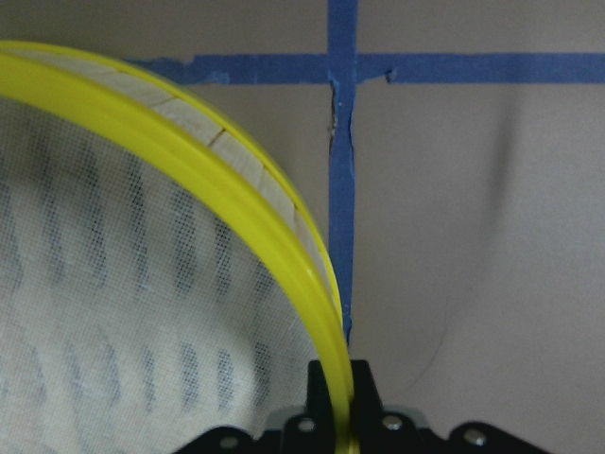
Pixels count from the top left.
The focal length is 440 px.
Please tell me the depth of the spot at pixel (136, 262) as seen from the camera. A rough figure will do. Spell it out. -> fifteen centimetres
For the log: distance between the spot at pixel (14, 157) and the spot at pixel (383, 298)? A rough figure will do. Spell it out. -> fourteen centimetres
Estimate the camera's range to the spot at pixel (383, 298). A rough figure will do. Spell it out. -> eighteen centimetres
